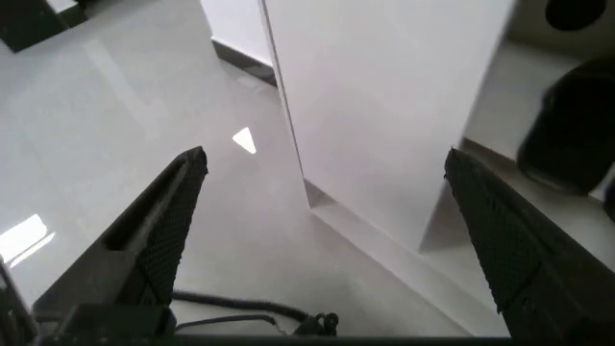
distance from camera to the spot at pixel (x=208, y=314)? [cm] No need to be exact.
57

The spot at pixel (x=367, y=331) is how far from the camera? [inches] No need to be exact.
20

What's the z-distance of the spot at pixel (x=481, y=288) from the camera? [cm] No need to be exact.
42

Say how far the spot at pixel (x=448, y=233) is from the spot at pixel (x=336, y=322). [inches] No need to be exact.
9

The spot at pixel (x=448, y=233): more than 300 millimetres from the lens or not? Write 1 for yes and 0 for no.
1

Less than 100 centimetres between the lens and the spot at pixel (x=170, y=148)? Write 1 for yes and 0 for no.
1

